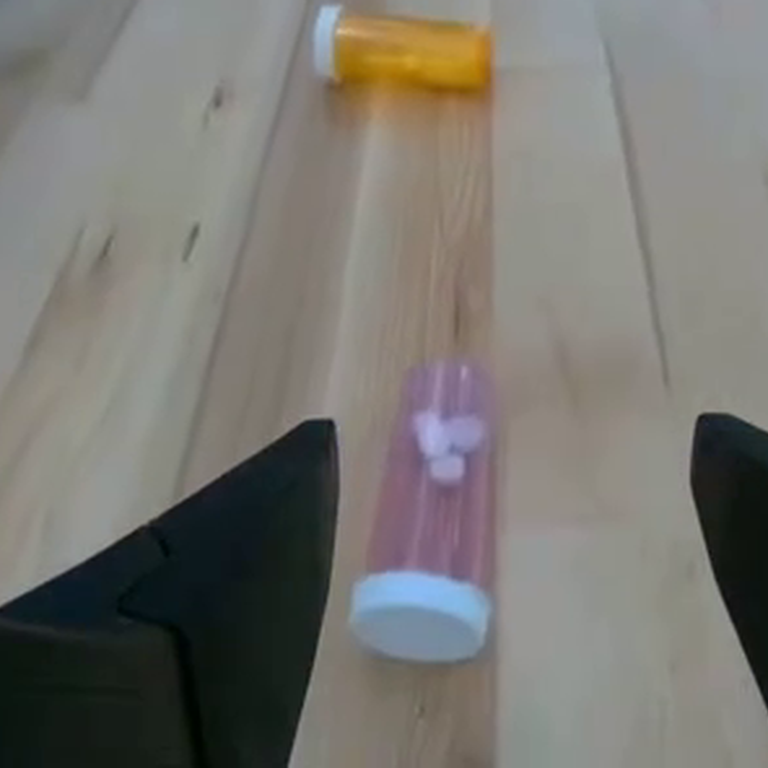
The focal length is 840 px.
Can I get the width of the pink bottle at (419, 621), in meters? About 0.026 m, judging by the image.
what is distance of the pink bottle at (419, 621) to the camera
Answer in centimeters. 15.7 cm or so.
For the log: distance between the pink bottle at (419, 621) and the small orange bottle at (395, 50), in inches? Best guess: 8.3 in.
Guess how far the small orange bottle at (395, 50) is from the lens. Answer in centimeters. It's 30.4 cm away.
